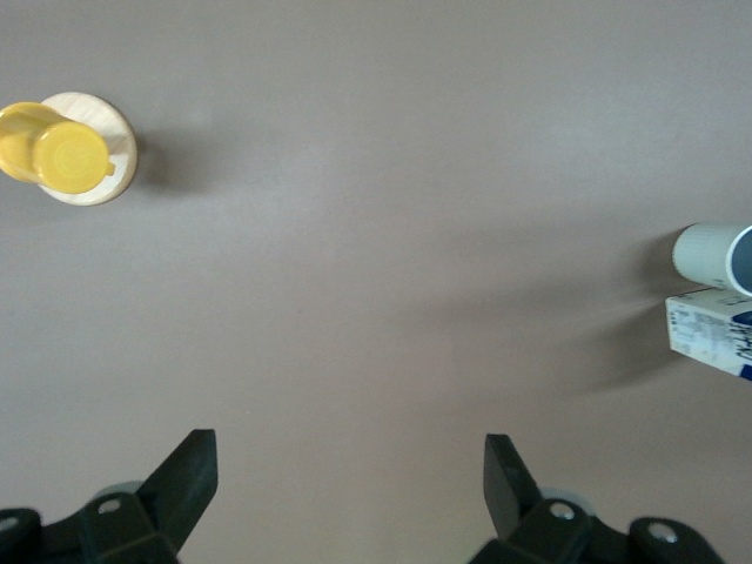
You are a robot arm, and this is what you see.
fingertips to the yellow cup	15.9 inches
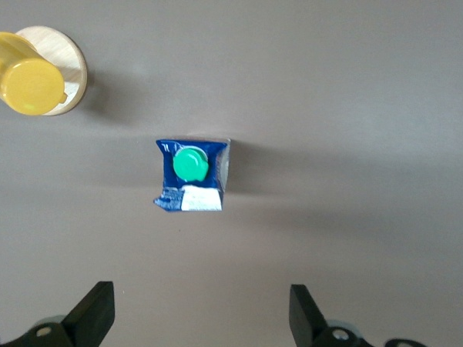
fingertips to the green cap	5.8 inches
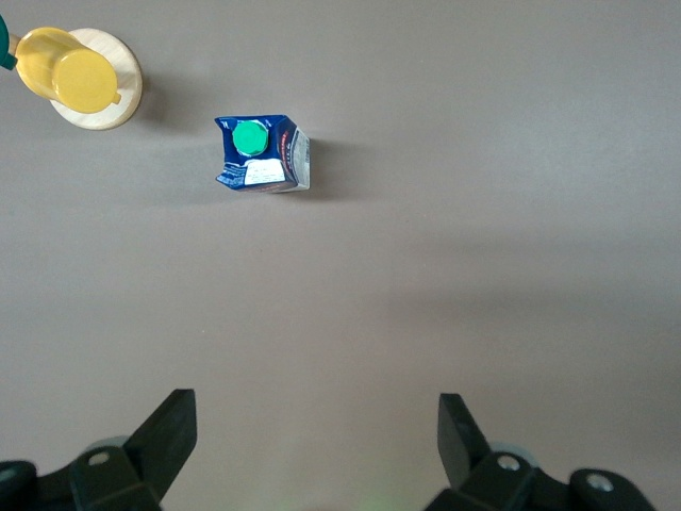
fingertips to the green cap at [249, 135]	11.7 inches
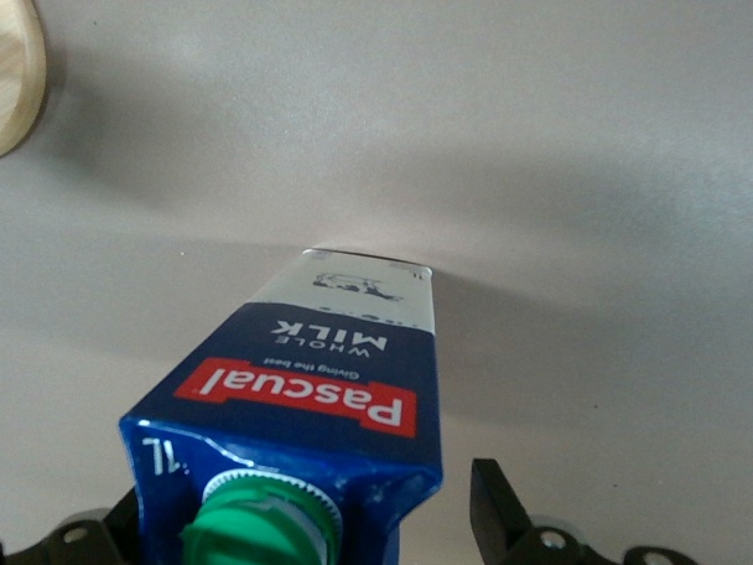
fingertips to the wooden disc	11.3 inches
